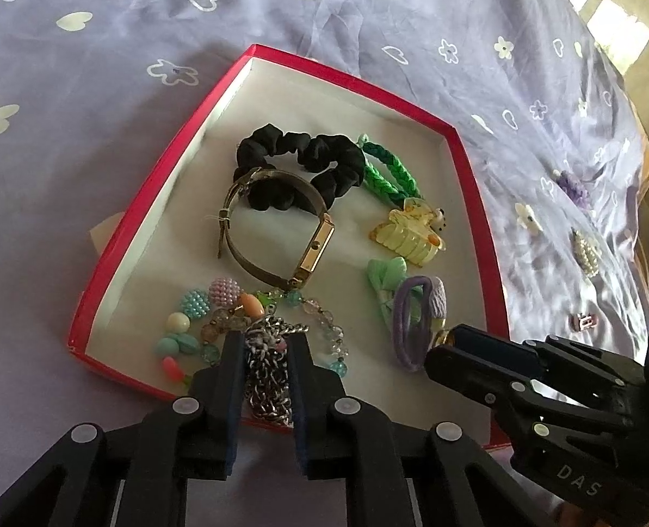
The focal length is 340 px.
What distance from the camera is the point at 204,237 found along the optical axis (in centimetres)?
16.1

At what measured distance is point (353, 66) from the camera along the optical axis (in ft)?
1.089

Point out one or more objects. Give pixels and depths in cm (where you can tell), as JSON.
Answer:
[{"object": "watch", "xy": [313, 248], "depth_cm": 15.5}, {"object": "lilac bedsheet", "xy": [8, 172], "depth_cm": 11.8}, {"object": "red-rimmed box", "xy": [166, 161], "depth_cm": 14.9}, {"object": "silver chain", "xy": [270, 378]}]

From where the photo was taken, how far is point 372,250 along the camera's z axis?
0.203 metres

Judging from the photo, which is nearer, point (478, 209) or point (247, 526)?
point (247, 526)

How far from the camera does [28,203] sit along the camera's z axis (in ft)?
0.389

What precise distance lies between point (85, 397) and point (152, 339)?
0.039 metres

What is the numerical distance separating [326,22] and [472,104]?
23.0 centimetres

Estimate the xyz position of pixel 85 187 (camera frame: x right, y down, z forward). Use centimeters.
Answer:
(-12.2, -4.0, 13.9)

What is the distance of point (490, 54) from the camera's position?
0.454m

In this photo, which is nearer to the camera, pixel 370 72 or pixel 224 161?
pixel 224 161

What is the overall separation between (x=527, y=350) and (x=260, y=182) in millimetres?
169

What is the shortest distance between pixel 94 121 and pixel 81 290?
117 mm

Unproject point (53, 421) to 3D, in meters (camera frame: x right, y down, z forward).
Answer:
(-0.096, 0.061, 0.083)

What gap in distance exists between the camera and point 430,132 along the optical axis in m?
0.307

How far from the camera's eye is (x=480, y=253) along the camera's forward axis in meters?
0.226

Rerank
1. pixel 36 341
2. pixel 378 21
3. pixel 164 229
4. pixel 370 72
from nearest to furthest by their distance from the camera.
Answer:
pixel 36 341 < pixel 164 229 < pixel 370 72 < pixel 378 21

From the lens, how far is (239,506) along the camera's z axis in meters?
0.101
